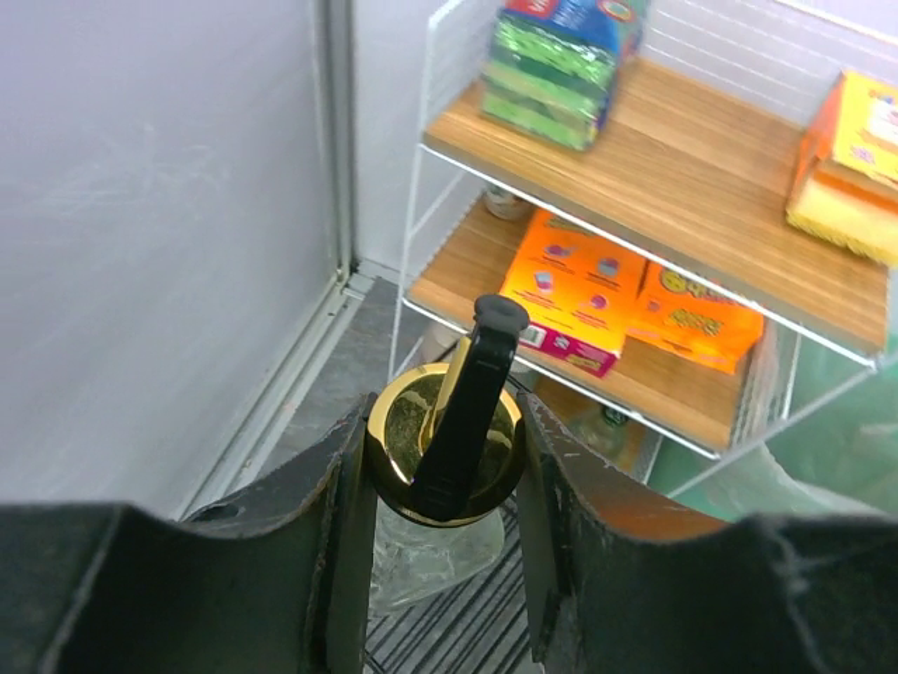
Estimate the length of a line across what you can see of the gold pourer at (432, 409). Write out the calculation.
Physical size ≈ 3.4 cm
Edges: (373, 407), (519, 412)
Apparent size = √((519 − 373)² + (412 − 407)²) = 146 px
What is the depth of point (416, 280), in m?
0.486
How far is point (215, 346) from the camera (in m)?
0.579
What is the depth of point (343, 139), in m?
0.639
